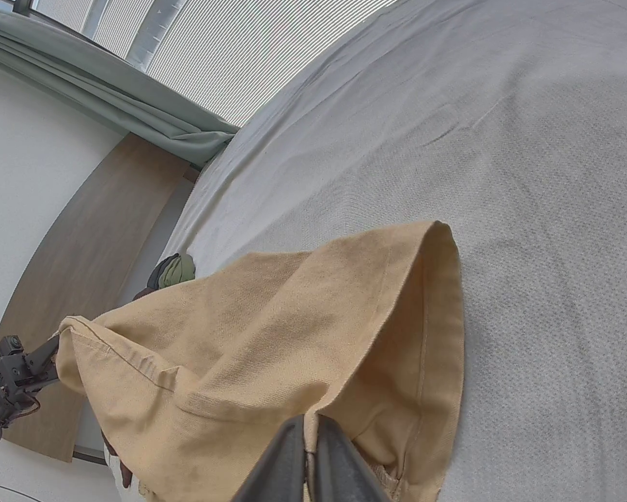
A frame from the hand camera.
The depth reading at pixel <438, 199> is 5.8 in.
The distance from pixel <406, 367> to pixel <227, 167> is 32.1 in.
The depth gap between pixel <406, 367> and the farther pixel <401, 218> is 2.5 in.
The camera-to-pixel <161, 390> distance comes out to 5.9 in.
